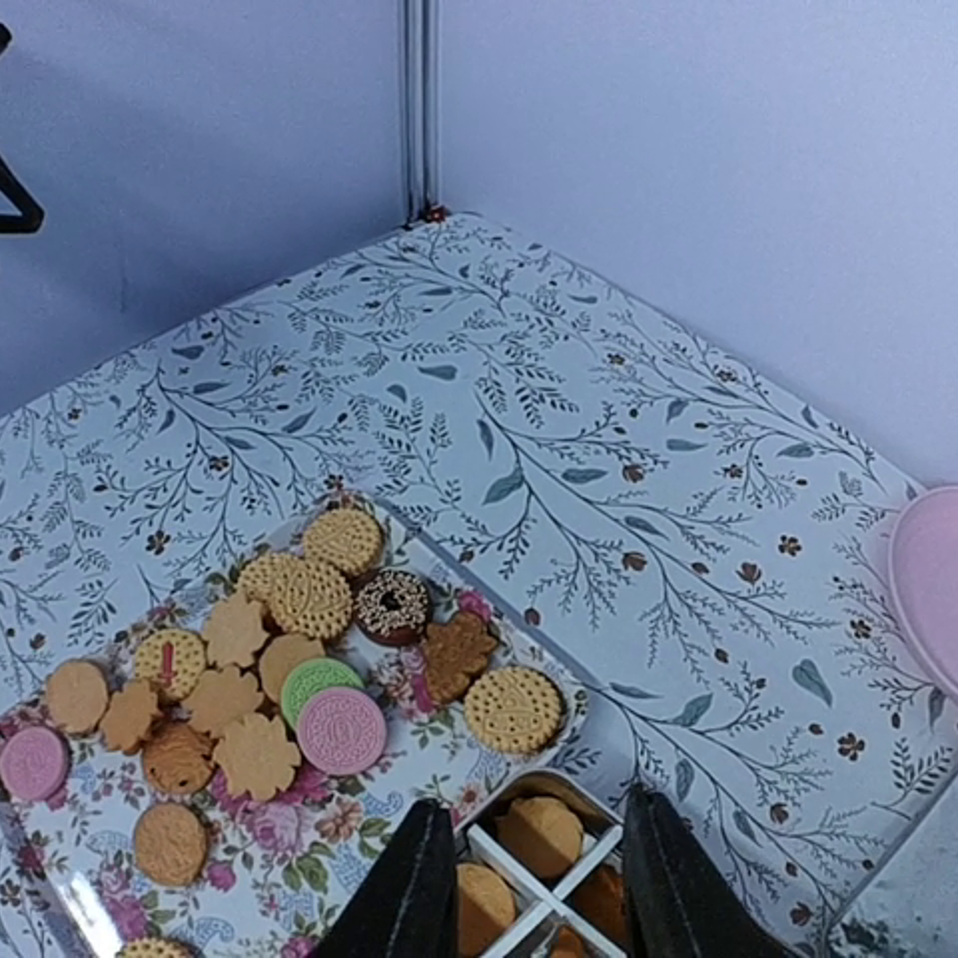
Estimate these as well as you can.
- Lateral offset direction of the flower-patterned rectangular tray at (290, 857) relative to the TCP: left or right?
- For the flower-patterned rectangular tray at (290, 857), it's left.
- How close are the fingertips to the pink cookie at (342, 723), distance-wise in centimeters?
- Roughly 24.1 cm.
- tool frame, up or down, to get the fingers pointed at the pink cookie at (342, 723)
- It's down.
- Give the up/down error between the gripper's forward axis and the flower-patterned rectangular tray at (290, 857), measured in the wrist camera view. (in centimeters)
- That's 19.2 cm down, gripper frame.
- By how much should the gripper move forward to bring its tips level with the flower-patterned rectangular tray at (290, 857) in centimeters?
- About 10.9 cm, forward only.
